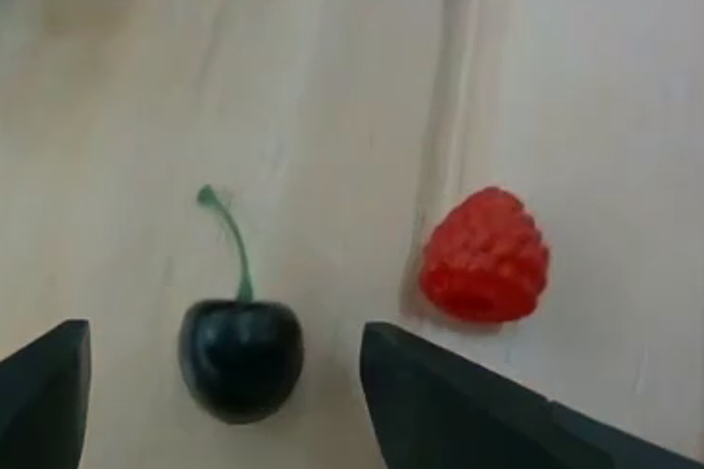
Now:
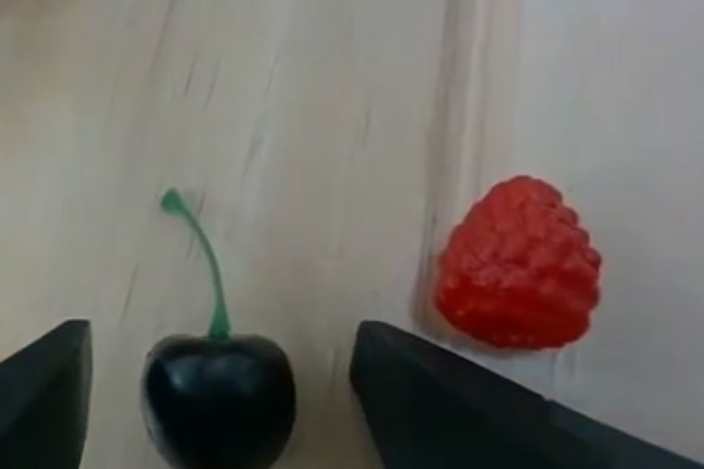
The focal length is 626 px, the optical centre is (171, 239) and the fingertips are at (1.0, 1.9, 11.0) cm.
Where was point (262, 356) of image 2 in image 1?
[278, 317]
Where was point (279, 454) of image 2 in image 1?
[288, 397]
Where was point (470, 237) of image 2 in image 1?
[448, 233]
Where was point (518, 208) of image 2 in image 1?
[487, 212]
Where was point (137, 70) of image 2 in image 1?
[182, 85]
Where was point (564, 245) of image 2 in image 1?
[521, 238]
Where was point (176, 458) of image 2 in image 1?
[202, 397]
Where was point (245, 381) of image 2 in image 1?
[264, 335]
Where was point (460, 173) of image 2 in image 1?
[446, 179]
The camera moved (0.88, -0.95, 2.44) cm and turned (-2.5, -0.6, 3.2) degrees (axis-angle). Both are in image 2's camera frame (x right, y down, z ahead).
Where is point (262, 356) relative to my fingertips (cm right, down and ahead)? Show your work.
Same point in image 1: (278, 317)
Lens distortion: small
With the camera's turn undone = (278, 317) rotated by (2.5, 0.6, -3.2) degrees = (288, 283)
Parallax in y = 283 - 356 = -73 px
Pixels from centre = 283 - 239 = 44 px
Depth = (focal length * move down - pixels from centre * move ahead) / parallax = (626 * (-0.95) - 44 * 2.44) / (-73) = (-594.7 - 107.36) / (-73) = -702.06 / (-73) = 9.6 cm
Right of the camera = (x - centre x) * depth / focal length = (262 - 171) * 9.6 / 626 = 1.4 cm
Down from the camera = (y - centre y) * depth / focal length = (356 - 239) * 9.6 / 626 = 1.8 cm
Offset = (right, down, depth) - fingertips = (1.4, 1.8, 9.6) - (1.0, 1.9, 11.0) = (0.4, -0.1, -1.4) cm
Between the fingers? yes
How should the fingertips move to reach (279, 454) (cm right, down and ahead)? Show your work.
Same point in image 1: (288, 397)
Lens distortion: small
With the camera's turn undone = (288, 397) rotated by (2.5, 0.6, -3.2) degrees = (301, 362)
Parallax in y = 362 - 454 = -92 px
Pixels from centre = 362 - 239 = 123 px
Depth = (focal length * move down - pixels from centre * move ahead) / parallax = (626 * (-0.95) - 123 * 2.44) / (-92) = (-594.7 - 300.12) / (-92) = -894.82 / (-92) = 9.7 cm
Right of the camera = (x - centre x) * depth / focal length = (279 - 171) * 9.7 / 626 = 1.7 cm
Down from the camera = (y - centre y) * depth / focal length = (454 - 239) * 9.7 / 626 = 3.3 cm
Offset = (right, down, depth) - fingertips = (1.7, 3.3, 9.7) - (1.0, 1.9, 11.0) = (0.7, 1.4, -1.3) cm
Between the fingers? yes
